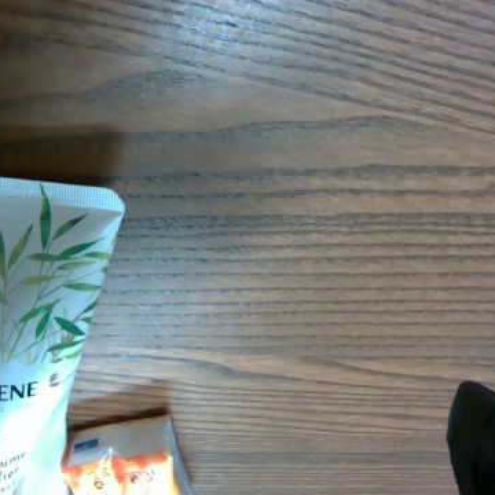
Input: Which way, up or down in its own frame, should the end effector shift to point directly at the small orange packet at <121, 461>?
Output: Down
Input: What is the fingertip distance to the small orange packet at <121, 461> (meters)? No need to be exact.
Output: 0.13 meters
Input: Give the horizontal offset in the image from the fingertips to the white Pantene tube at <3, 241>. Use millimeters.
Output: Left: 64 millimeters
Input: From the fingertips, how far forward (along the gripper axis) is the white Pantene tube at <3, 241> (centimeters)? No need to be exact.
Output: 6 centimeters
